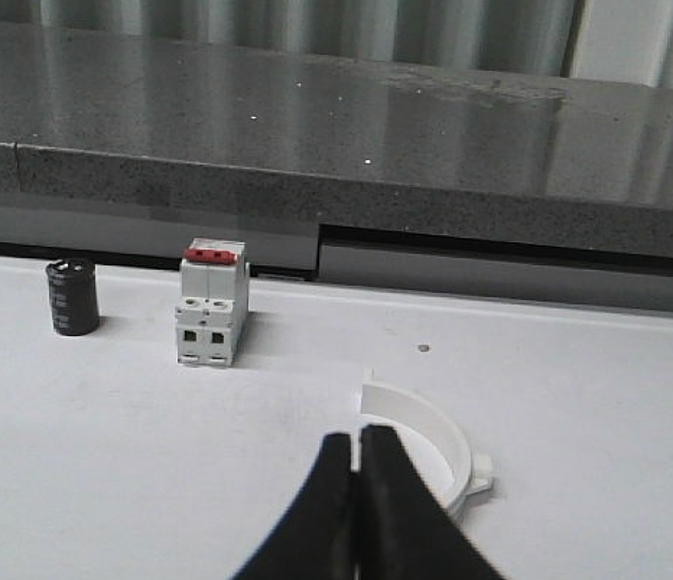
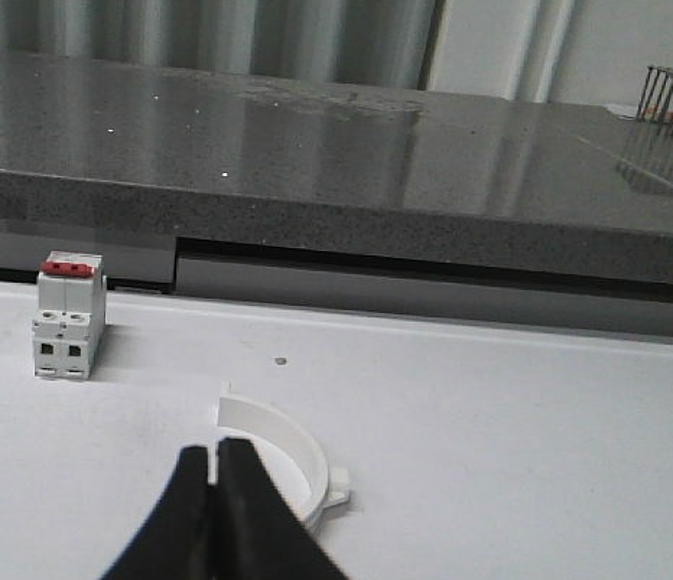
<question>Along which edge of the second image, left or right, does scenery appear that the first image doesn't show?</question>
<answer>right</answer>
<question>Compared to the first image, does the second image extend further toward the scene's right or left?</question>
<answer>right</answer>
